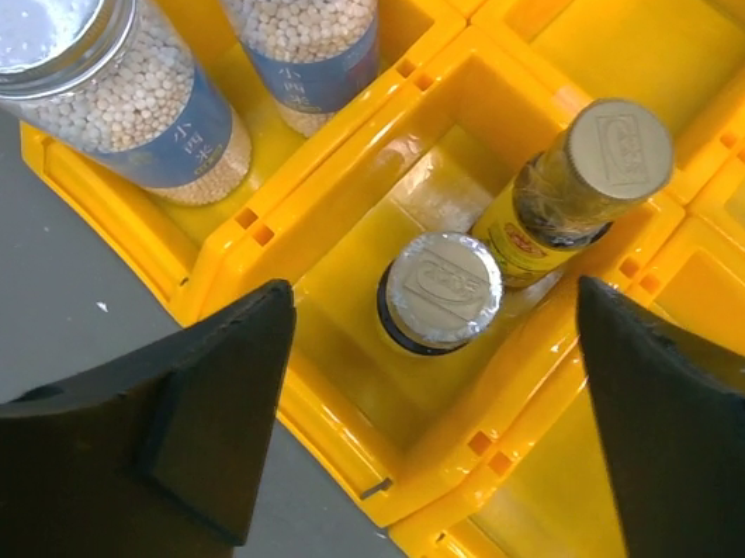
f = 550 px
- Measured only along the gripper's pointing direction, how far away from the fingertips is the pale bead-filled jar at <76, 52>? A rough figure will do.
- Approximately 48 mm
- I need to center on the pale bead-filled jar at <76, 52>. Shift left or right?
- Left
